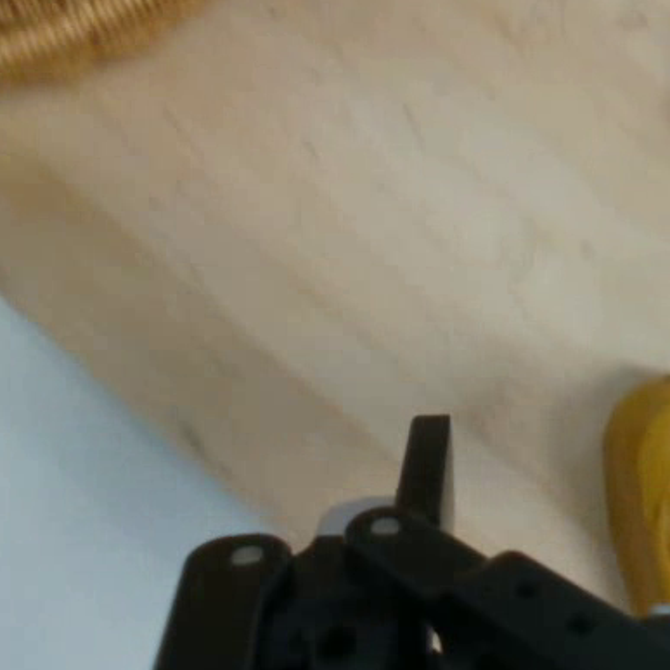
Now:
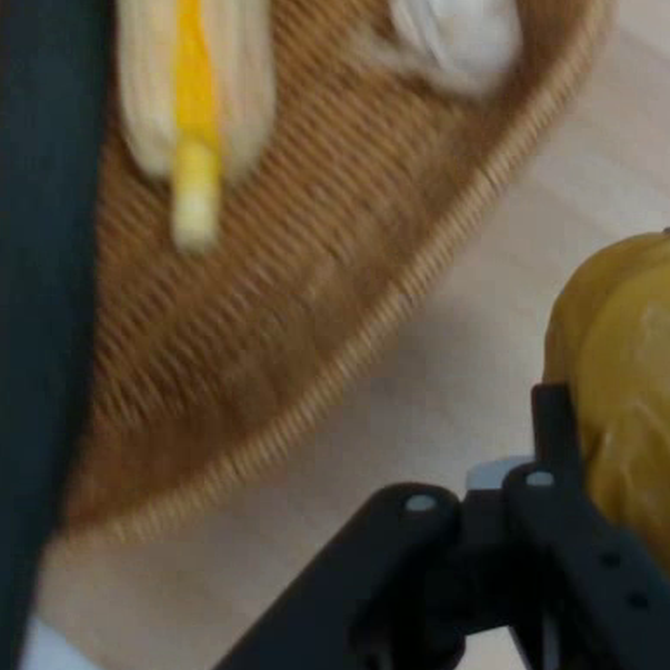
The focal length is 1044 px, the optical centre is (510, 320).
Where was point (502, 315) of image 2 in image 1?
out of view
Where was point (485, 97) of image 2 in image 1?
out of view
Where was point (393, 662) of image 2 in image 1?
on the gripper
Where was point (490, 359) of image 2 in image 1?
out of view
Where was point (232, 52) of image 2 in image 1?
out of view
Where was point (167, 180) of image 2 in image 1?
out of view
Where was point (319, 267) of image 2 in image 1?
out of view
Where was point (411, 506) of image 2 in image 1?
on the gripper
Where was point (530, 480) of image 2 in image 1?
on the gripper
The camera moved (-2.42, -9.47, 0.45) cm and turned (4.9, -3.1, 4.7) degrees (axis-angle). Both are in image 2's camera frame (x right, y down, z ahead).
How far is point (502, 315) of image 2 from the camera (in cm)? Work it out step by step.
Match in image 1: out of view, so can't triangulate
Depth ≈ 39.3 cm
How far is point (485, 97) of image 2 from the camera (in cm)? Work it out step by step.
Match in image 1: out of view, so can't triangulate
Depth ≈ 40.9 cm
